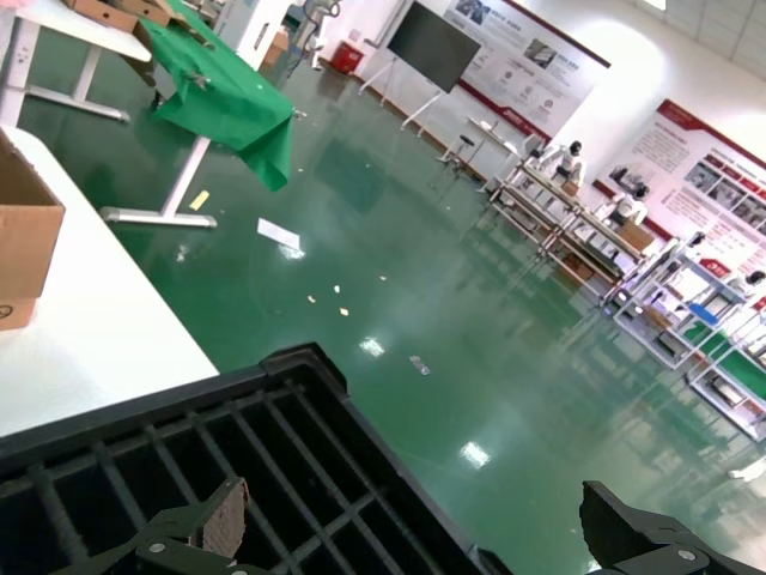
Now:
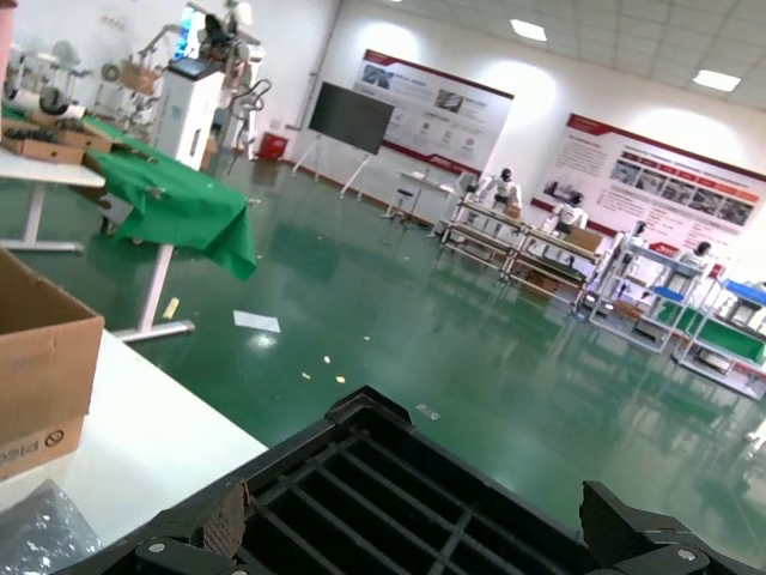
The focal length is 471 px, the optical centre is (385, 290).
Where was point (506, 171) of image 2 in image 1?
[577, 145]
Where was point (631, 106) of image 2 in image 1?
[734, 106]
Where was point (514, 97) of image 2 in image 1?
[609, 66]
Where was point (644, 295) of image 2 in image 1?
[678, 308]
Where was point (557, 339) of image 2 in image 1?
[575, 328]
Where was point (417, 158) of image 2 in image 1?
[489, 107]
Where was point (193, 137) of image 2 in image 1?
[260, 29]
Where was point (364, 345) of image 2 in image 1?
[378, 284]
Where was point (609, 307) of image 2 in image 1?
[638, 310]
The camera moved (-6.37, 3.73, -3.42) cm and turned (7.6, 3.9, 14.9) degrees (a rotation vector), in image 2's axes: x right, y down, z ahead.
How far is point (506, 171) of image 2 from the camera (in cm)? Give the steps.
In image 1: (577, 145)
Lens distortion: small
With the camera's turn undone = (577, 145) rotated by (-7.6, -3.9, -14.9) degrees = (502, 175)
Disparity in x = 502 - 506 = -4 px, too small to triangulate
Depth by eye ≈ 620.5 cm
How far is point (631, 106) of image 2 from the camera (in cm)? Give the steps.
In image 1: (734, 106)
Lens distortion: small
With the camera's turn undone = (734, 106) rotated by (-7.6, -3.9, -14.9) degrees = (626, 109)
Disparity in x = 626 - 631 = -5 px, too small to triangulate
Depth by eye ≈ 578.1 cm
